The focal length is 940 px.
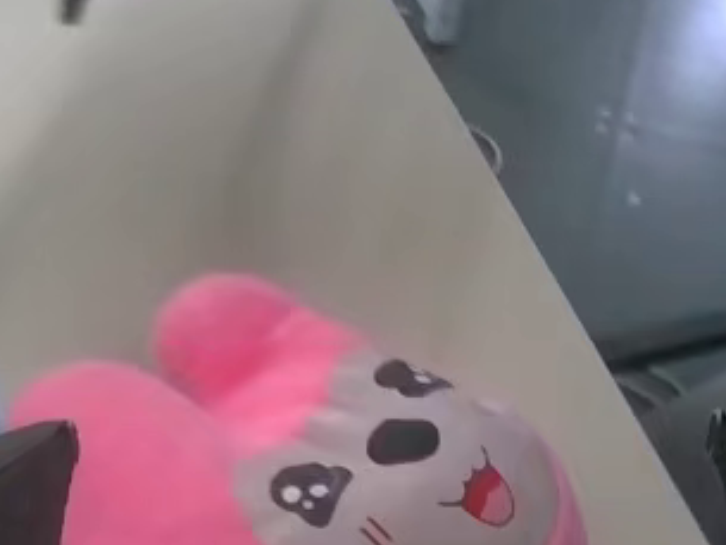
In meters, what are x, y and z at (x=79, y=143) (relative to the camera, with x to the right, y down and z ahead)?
(-0.085, -0.038, 0.282)

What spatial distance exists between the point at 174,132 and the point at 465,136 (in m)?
0.089

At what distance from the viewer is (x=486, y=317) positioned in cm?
25.0

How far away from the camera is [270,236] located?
26.3 cm

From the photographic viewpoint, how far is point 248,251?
0.259m

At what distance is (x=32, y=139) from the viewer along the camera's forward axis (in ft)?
0.924

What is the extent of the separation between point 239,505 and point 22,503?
7.1cm

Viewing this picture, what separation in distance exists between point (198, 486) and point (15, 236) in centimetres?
13.1

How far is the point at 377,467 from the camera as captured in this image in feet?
0.497

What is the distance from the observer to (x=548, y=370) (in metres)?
0.240

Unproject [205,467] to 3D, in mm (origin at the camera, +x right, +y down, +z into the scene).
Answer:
(-26, 33, 154)

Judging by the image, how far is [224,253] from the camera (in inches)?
10.13

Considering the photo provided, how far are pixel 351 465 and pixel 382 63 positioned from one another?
198 mm

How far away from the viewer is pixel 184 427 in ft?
0.532

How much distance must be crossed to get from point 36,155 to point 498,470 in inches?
7.20

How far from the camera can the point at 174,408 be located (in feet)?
0.547

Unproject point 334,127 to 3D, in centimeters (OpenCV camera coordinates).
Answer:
(-0.9, -4.4, 29.8)
